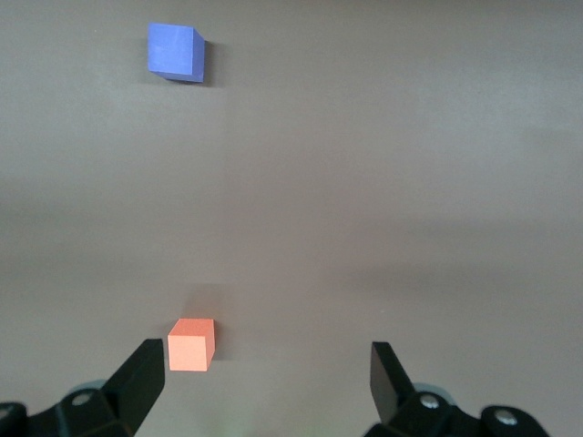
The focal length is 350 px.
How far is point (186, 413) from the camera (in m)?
0.66
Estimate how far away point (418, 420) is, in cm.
9.7
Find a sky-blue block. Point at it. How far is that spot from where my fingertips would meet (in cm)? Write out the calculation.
Where the fingertips would meet: pixel (270, 348), depth ≈ 16.4 cm
Sky-blue block: pixel (175, 45), depth ≈ 46.2 cm
Ahead = object depth − fingertip depth = 46.2 − 16.4 = 29.8 cm
Right of the fingertips ≈ -14.6 cm
Down from the fingertips ≈ -29.0 cm
Straight-line distance = √(ahead² + right² + down²) = √(29.8² + (-14.6)² + (-29.0)²) = 44.1 cm
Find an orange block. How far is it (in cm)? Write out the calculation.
Location: (191, 337)
Edges: (191, 319), (191, 370)
Size in the image = 370 − 319 = 51 px
True size ≈ 8.3 cm
Distance = focal length × true size / size in the image = 350 × 8.3 / 51 = 57.0 cm
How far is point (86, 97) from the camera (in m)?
0.53
